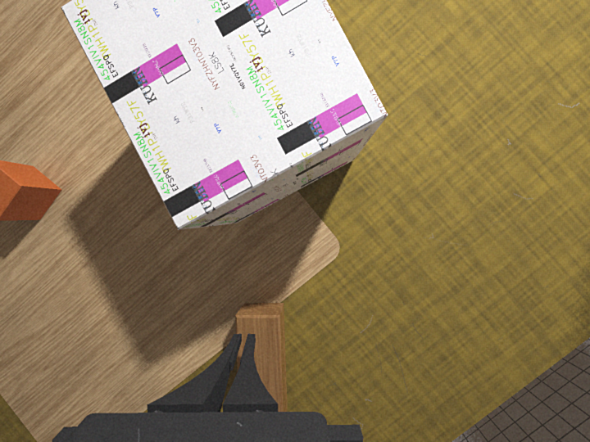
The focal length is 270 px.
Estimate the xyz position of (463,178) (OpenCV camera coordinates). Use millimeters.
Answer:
(124, -31, 198)

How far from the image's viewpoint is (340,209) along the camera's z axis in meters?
0.204

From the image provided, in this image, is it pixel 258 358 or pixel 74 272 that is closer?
pixel 258 358

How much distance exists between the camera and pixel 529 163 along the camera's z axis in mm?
194

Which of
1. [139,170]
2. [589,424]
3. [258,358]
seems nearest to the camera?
[258,358]

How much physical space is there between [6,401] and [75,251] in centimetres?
14.2

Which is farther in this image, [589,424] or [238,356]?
[589,424]

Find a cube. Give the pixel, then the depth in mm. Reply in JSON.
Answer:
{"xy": [24, 192], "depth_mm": 193}

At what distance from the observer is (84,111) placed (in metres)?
0.215

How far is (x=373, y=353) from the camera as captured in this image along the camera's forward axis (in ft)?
0.674

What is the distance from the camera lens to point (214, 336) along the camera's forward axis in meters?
0.213

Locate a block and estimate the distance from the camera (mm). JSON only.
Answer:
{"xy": [266, 345], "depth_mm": 182}

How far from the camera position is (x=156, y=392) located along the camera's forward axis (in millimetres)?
217

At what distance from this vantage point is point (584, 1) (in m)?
0.189

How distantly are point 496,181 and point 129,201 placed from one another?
11.03 inches

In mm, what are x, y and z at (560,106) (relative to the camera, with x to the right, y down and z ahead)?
(189, -81, 192)

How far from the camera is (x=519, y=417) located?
1.071 ft

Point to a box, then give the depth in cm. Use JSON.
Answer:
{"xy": [229, 96], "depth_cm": 11.4}

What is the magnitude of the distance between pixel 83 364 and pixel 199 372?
9.7cm

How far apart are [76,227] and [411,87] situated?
28.3 cm
